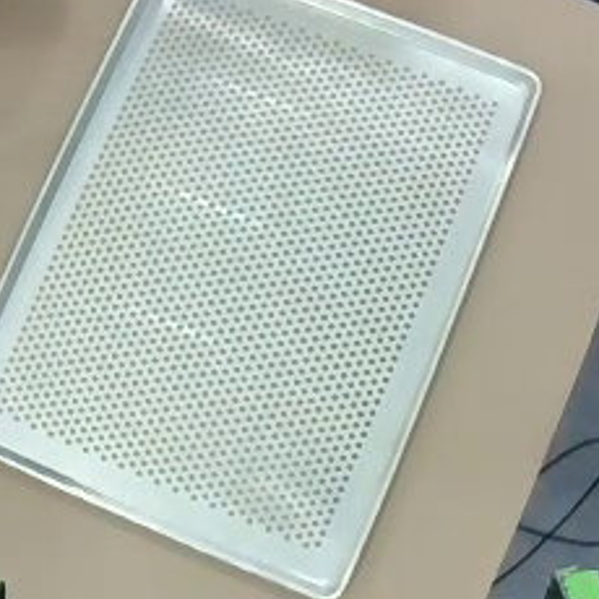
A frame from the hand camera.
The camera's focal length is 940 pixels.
Can you confirm whether the perforated metal baking tray at (209, 345) is wider than 0.55 meters? Write 1 for yes and 0 for no. Answer: 0
Right or left? Which way must the perforated metal baking tray at (209, 345) be moved for it to appear horizontally centred in the photo? Answer: Right.
